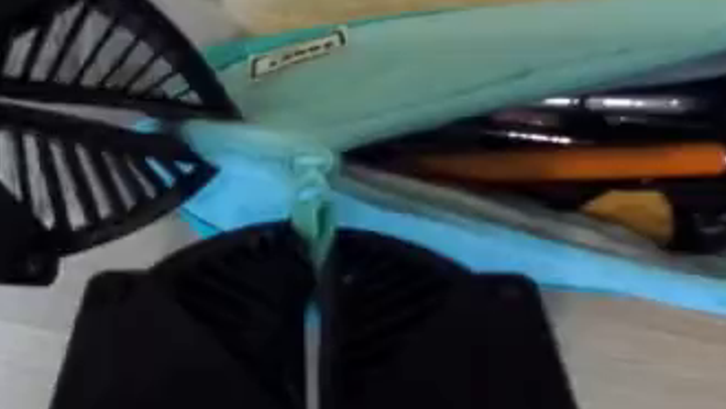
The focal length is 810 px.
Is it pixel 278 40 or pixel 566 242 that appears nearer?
pixel 566 242

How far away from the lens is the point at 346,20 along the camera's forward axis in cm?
29.9

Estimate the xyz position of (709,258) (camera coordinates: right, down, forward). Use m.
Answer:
(0.095, 0.015, 0.231)

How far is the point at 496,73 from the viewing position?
20.5 centimetres

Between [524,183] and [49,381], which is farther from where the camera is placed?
[49,381]

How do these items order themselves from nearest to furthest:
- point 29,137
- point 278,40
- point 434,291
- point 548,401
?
point 548,401 → point 434,291 → point 29,137 → point 278,40

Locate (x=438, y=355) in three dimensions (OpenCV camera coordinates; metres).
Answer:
(0.013, 0.026, 0.144)

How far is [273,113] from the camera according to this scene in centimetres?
21.6

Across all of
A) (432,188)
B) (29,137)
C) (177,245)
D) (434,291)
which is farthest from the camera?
(177,245)

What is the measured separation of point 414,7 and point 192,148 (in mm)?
119

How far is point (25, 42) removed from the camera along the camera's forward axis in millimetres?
186

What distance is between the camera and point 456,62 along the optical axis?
21.1cm

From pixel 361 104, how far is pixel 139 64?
0.195ft

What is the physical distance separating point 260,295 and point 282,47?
0.343ft

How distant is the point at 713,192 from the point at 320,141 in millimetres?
131

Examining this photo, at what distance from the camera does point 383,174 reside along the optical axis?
0.696 feet

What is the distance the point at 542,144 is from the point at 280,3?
0.11 meters

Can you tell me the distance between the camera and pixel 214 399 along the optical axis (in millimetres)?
144

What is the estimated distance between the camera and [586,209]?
0.829ft

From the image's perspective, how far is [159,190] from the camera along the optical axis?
0.21 metres

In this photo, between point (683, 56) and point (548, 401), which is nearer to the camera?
point (548, 401)

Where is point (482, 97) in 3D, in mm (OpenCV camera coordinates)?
(30, -27, 202)

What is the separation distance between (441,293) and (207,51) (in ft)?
0.55
